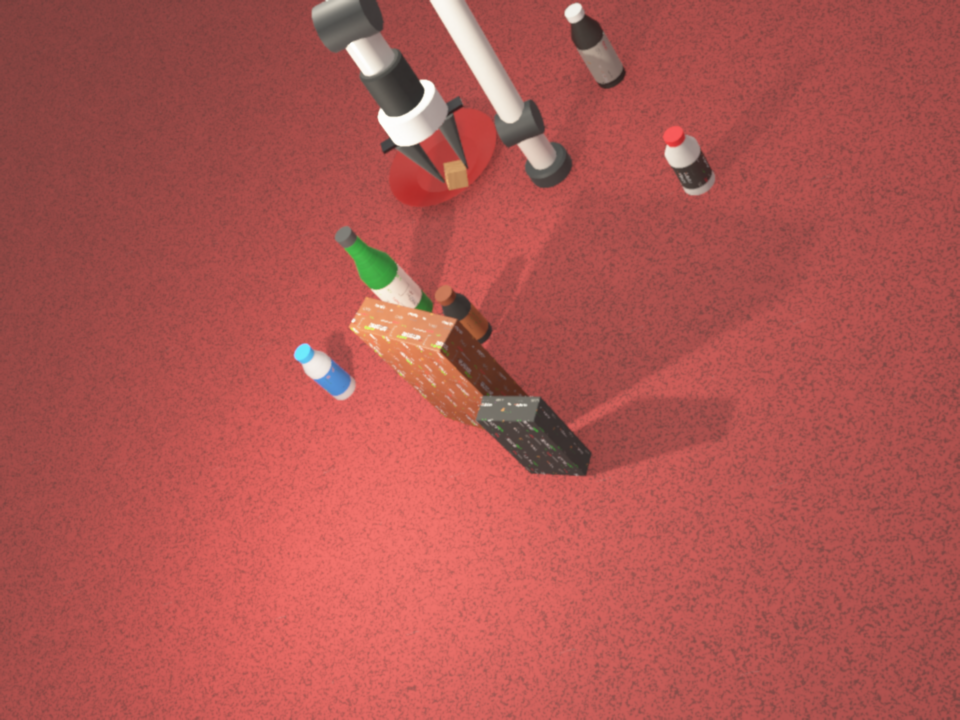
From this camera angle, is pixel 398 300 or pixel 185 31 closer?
pixel 398 300

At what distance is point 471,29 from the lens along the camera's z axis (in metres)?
1.799

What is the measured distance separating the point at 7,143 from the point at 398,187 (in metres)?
1.423

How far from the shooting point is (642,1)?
213.9cm

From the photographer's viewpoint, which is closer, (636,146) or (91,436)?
(636,146)

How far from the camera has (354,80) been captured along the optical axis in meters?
2.452

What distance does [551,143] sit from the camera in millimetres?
2011

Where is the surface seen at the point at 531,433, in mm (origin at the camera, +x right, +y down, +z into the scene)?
(69, 99, 1588)

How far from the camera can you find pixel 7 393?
2482mm

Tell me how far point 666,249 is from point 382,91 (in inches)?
22.53

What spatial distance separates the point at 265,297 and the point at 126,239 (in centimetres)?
51.4

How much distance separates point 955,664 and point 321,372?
3.445ft

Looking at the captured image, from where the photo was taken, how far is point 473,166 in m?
2.126

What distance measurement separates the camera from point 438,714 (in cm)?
159.5

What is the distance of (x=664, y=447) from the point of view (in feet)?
5.371

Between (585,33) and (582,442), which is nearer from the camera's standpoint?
(582,442)

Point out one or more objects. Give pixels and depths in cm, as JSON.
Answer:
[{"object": "bottle", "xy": [383, 273], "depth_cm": 188.8}]

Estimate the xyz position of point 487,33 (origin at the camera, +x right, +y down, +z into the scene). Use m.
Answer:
(0.015, -0.642, 2.314)
